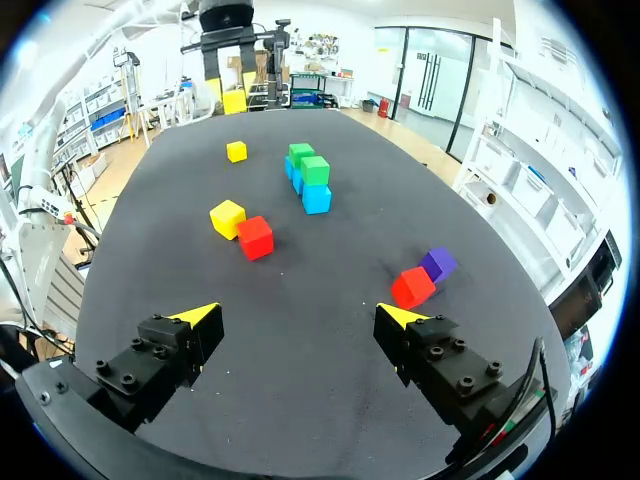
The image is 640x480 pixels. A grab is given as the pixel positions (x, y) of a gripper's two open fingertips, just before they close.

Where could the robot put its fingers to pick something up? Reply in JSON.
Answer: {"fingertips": [[382, 275], [436, 305]]}

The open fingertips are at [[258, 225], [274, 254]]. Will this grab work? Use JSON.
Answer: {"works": true}

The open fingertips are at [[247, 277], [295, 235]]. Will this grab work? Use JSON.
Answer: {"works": false, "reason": "slips"}

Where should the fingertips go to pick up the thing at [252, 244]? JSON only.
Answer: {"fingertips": [[232, 251], [277, 235]]}

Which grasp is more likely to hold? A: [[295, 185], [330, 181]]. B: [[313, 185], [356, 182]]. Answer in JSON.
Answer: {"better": "A", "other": "finger_hits_object"}

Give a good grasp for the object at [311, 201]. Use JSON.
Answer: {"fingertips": [[295, 187], [333, 183]]}

